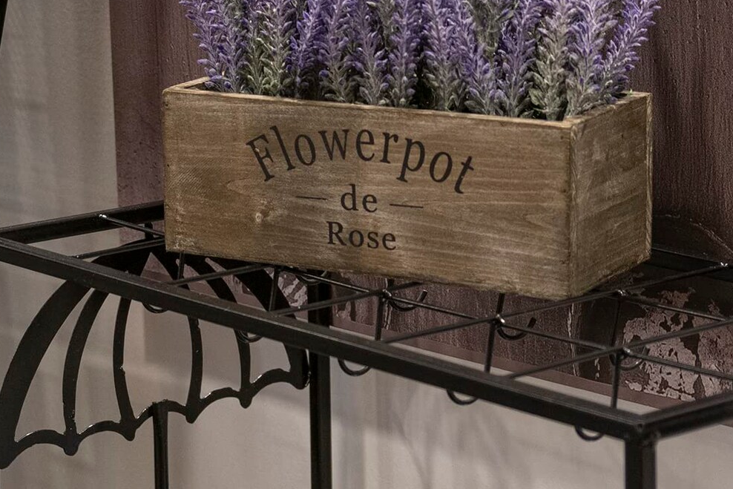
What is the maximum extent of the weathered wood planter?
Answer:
25.3 centimeters
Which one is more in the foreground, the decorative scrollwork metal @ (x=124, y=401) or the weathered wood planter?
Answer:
The weathered wood planter
